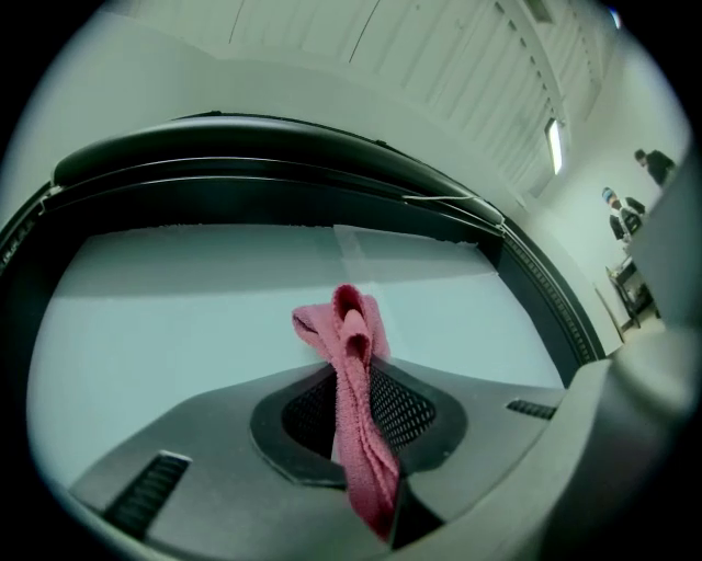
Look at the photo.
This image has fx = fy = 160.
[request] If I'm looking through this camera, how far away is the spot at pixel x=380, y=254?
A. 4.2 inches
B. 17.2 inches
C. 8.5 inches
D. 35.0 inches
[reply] C
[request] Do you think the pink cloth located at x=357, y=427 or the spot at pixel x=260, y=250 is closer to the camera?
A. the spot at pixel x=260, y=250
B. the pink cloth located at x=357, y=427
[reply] B
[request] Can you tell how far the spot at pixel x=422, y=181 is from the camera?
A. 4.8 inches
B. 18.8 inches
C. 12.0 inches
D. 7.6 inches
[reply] D
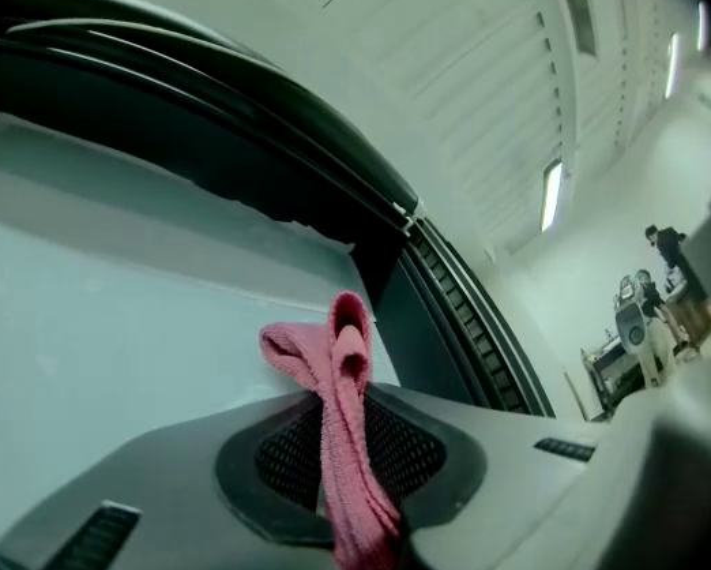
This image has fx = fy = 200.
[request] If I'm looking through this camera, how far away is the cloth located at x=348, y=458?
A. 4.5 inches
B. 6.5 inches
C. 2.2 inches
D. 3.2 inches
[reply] D
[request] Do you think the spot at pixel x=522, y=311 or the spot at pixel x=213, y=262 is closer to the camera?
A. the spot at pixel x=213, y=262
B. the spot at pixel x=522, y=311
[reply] A
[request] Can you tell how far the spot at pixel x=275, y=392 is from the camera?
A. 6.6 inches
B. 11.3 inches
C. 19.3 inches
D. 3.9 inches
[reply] D
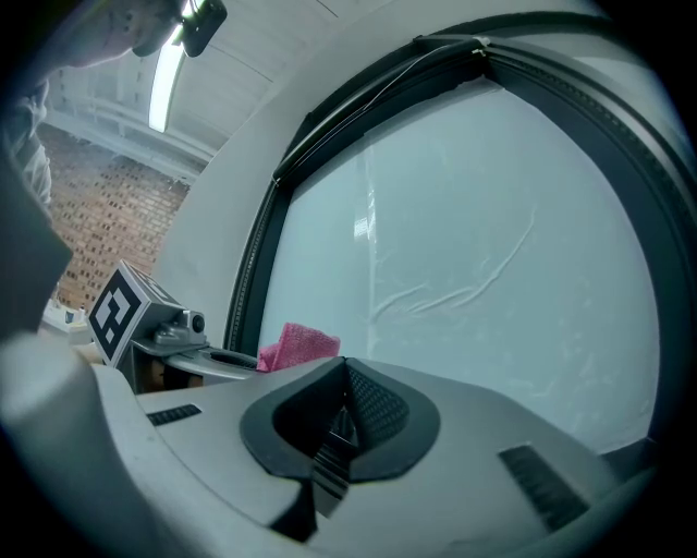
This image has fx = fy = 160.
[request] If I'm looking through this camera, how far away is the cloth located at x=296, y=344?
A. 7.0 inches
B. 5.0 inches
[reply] B
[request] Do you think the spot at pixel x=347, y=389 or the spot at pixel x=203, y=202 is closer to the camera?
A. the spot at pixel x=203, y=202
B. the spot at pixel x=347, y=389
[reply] B
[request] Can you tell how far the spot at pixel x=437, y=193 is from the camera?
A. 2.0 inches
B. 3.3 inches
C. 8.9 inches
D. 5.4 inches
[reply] C
